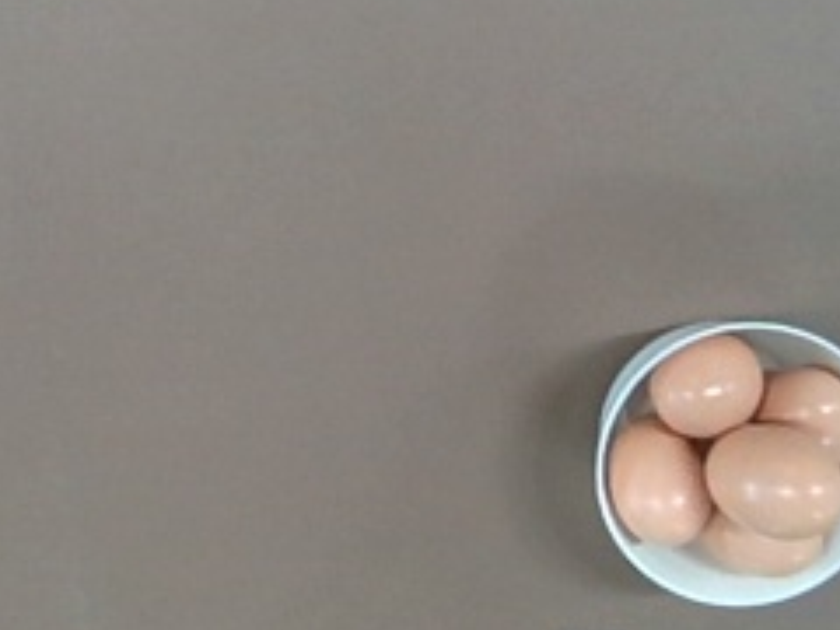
I'm about to grab the orange-brown egg at pixel column 708, row 386. How wide is it?
Answer: 1.7in
Estimate how far the bowl at pixel column 684, row 572 lies from the orange-brown egg at pixel column 708, row 386 in the physical scene.
Answer: 3.1in
